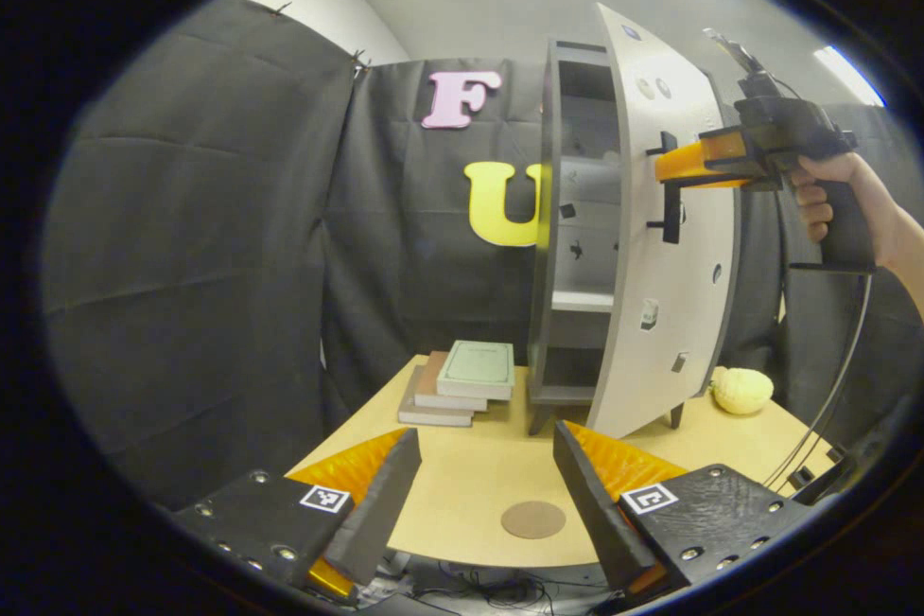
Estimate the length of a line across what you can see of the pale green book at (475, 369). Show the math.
Physical size ~ 17.4 cm
Endpoints: (442, 366), (514, 373)
Size in pixels = sqrt((514 - 442)**2 + (373 - 366)**2) = 72 px
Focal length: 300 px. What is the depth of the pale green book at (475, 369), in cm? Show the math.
Distance = focal length * physical size / size in pixels = 300 * 17.4 / 72 = 72.5 cm
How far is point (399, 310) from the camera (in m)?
1.011
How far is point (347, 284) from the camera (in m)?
0.968
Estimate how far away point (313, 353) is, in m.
0.892
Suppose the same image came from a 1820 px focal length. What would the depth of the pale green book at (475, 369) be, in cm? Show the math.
Distance = focal length * physical size / size in pixels = 1820 * 17.4 / 72 = 439.8 cm
